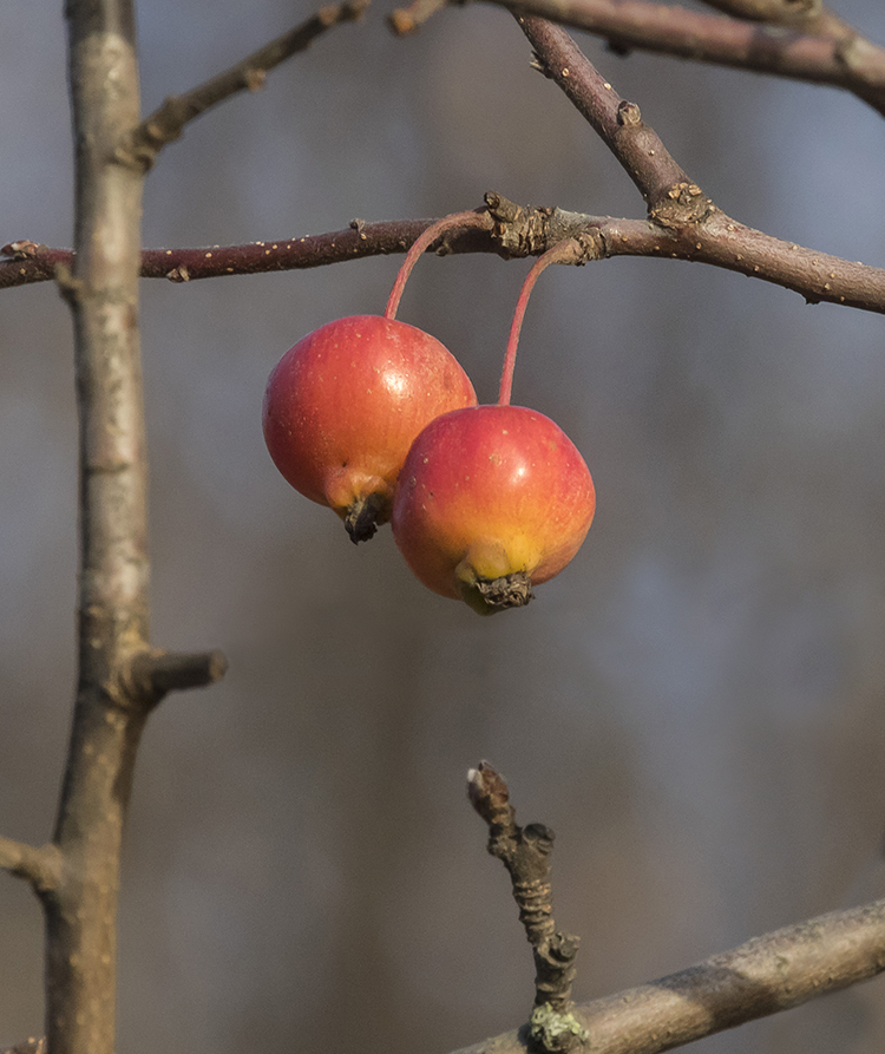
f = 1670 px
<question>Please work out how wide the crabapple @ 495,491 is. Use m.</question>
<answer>About 0.020 m</answer>
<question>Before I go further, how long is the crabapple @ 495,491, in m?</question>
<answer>About 0.038 m</answer>
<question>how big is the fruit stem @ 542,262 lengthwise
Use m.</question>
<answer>About 0.021 m</answer>
